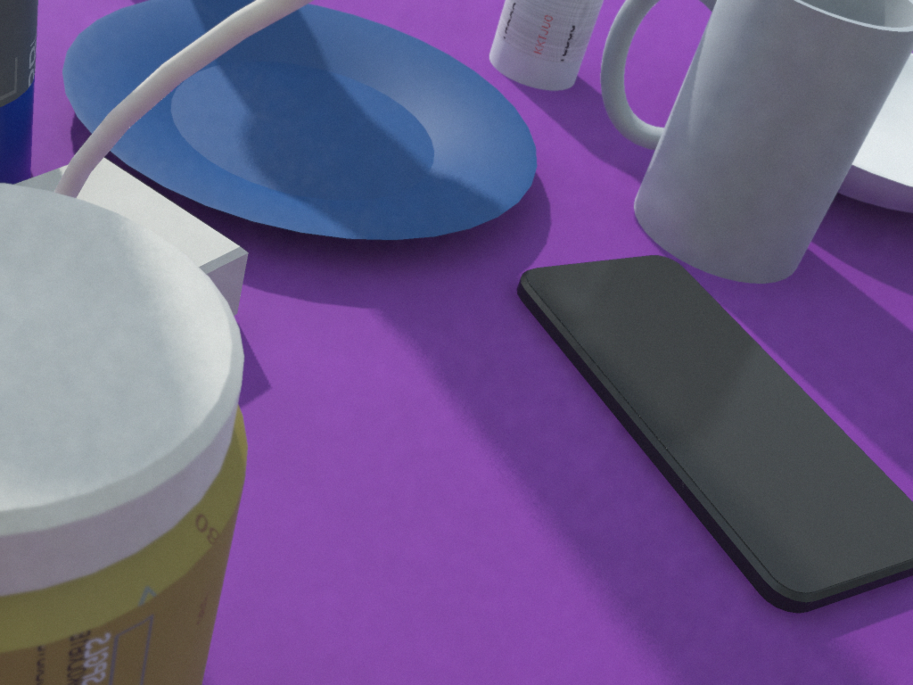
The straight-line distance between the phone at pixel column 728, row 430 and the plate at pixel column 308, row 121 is 21.3cm.
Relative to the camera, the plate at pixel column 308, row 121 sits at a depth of 47.8cm.
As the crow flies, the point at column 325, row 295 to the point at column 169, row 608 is 24.1cm.
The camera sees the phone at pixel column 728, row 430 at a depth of 38.3cm.
